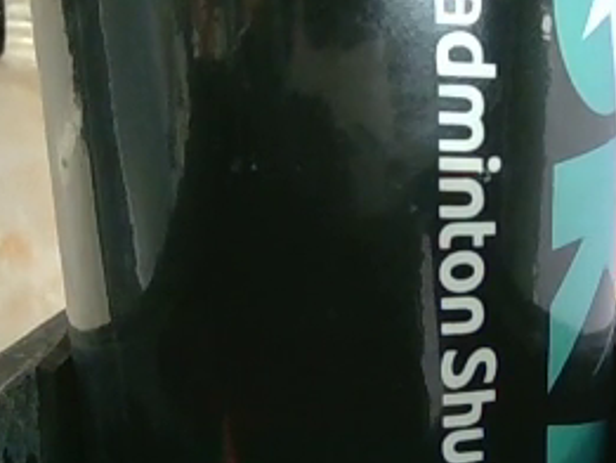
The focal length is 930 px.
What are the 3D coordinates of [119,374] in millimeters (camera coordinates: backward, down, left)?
(-95, 14, 19)

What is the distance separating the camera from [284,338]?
0.279 feet

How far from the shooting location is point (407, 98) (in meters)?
0.079

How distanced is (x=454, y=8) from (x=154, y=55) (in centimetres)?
2.6

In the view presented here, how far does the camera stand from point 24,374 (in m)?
0.106

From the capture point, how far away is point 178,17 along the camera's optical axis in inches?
3.11

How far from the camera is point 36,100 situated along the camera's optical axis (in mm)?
356

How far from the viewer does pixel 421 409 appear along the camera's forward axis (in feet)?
0.289

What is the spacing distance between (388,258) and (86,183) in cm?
3.1

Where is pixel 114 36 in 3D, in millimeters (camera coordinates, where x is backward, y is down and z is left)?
(-83, -17, 17)

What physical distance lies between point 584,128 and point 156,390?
0.160ft

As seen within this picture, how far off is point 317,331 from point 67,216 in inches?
1.21

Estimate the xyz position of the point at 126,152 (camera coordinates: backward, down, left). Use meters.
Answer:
(-0.086, -0.007, 0.016)

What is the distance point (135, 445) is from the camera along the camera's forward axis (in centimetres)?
9.6

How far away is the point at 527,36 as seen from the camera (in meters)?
0.081

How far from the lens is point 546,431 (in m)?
0.094

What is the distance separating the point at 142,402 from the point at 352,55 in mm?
41

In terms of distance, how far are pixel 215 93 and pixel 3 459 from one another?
44 millimetres
